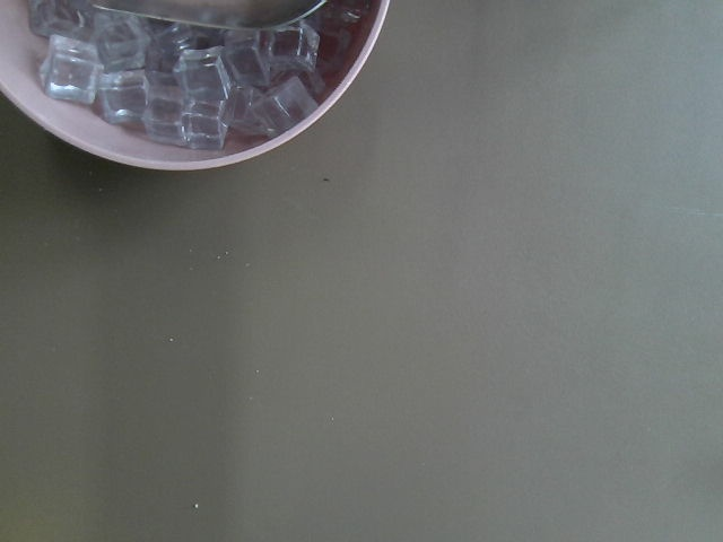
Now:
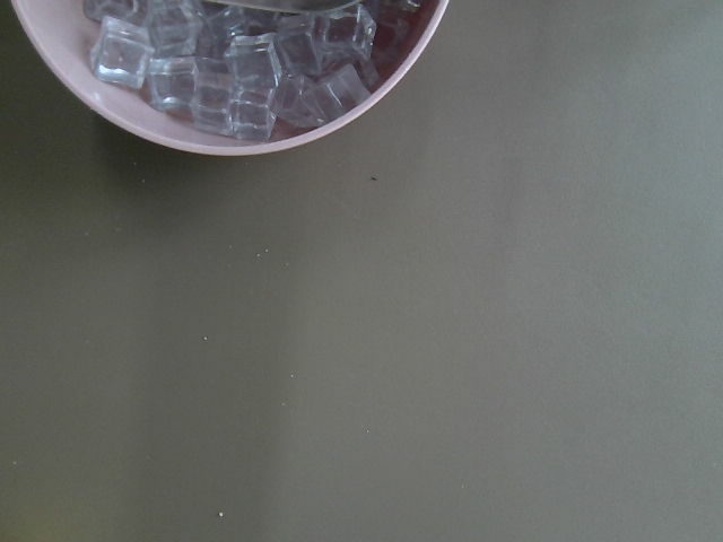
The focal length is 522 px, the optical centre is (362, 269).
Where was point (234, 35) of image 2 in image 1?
[182, 49]
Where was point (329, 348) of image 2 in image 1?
[291, 343]
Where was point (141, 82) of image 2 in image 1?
[93, 97]
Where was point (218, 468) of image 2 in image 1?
[190, 462]
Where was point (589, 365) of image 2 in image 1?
[533, 345]
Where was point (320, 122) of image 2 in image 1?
[270, 131]
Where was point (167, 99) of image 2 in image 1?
[120, 112]
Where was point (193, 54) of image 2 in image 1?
[143, 67]
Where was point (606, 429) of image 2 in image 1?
[551, 403]
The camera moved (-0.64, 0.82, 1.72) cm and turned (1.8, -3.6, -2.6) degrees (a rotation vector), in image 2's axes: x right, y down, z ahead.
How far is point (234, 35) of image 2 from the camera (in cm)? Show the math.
In image 1: (182, 49)
Lens distortion: small
Without the rotation = (182, 49) rotated by (-1.8, 3.6, 2.6) degrees = (229, 65)
Shift in y = 65 - 35 = 30 px
Pixels from centre = 65 - 269 = -204 px
Depth = (focal length * move down - pixels from centre * move ahead) / shift = (522 * 0.82 - (-204) * 1.72) / 30 = (428.04 - (-350.88)) / 30 = 778.92 / 30 = 26.0 cm
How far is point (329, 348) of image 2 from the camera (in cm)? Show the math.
In image 1: (291, 343)
Lens distortion: small
Without the rotation = (291, 343) rotated by (-1.8, 3.6, 2.6) degrees = (320, 357)
Shift in x = 320 - 329 = -9 px, too small to triangulate
Estimated depth ~ 32.9 cm
